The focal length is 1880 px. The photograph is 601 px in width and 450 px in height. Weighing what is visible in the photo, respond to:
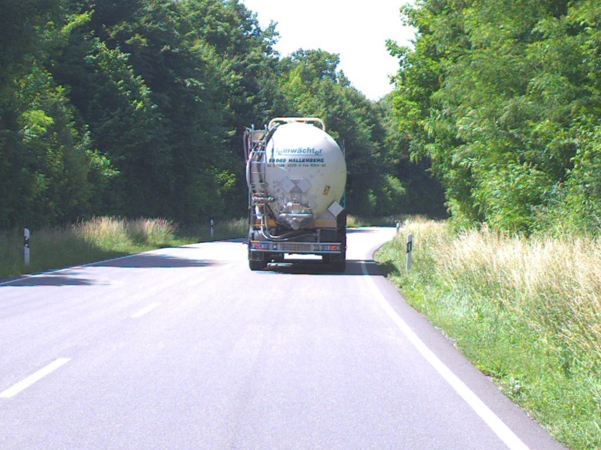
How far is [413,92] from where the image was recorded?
66710 mm

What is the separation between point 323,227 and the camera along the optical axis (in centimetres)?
4863

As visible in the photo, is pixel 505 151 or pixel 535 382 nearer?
pixel 535 382

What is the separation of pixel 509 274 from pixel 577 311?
10.7 m

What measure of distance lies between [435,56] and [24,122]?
46.4 ft

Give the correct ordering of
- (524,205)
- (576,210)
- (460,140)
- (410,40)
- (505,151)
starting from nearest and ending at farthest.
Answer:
(576,210), (524,205), (505,151), (460,140), (410,40)

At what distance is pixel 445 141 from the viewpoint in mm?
65119

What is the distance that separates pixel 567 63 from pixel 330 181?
6.46m

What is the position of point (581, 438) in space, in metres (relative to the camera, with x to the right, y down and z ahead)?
(1.91, 1.44, 12.75)

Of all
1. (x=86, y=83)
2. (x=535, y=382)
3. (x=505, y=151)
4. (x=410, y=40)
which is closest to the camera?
(x=535, y=382)

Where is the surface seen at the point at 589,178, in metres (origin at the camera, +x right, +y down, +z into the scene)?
(6.19, -0.98, 40.29)

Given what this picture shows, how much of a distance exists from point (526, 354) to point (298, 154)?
27485 mm

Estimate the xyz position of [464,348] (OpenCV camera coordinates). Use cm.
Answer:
(184, 139, 2122)

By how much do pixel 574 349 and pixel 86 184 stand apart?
60.1 metres

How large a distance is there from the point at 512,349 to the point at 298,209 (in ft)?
87.3

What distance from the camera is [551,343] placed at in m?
19.3

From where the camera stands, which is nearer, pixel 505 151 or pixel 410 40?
pixel 505 151

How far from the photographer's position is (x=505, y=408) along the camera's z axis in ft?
48.4

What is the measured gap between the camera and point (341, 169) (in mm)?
45885

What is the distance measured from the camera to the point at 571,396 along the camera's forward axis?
15.0 meters

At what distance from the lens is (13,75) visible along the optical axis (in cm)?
5842

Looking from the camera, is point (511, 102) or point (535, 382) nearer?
point (535, 382)

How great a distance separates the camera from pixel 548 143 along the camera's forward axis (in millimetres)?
45477
